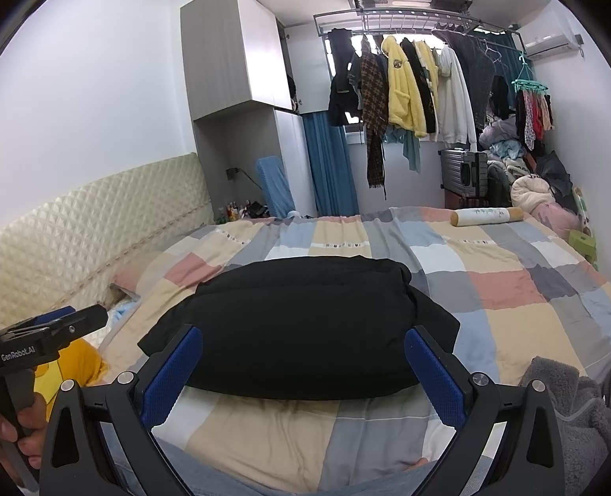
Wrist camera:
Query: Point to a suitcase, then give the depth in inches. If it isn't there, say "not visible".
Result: column 462, row 173, 63.6 inches
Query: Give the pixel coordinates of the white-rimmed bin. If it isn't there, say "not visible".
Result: not visible
